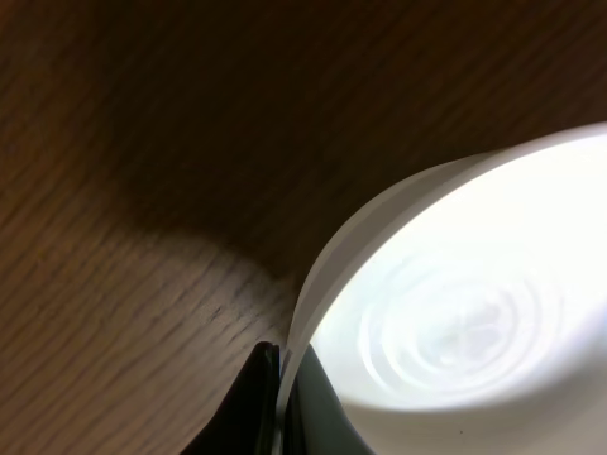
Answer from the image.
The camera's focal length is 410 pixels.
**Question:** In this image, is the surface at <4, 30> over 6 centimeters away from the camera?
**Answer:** yes

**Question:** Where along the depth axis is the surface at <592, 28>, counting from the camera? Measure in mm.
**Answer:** The camera is separated from the surface at <592, 28> by 101 millimeters.

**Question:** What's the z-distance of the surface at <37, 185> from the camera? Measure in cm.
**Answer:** Along the camera's viewing axis, the surface at <37, 185> is 10 centimeters out.

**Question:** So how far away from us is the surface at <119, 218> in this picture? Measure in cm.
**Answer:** In this image, the depth of the surface at <119, 218> is roughly 11 centimeters.

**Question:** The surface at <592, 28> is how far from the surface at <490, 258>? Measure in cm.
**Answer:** The surface at <592, 28> lies at a distance from the surface at <490, 258> of about 6 centimeters.

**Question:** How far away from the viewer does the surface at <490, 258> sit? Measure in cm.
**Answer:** From where the picture was taken, the surface at <490, 258> is about 12 centimeters away.

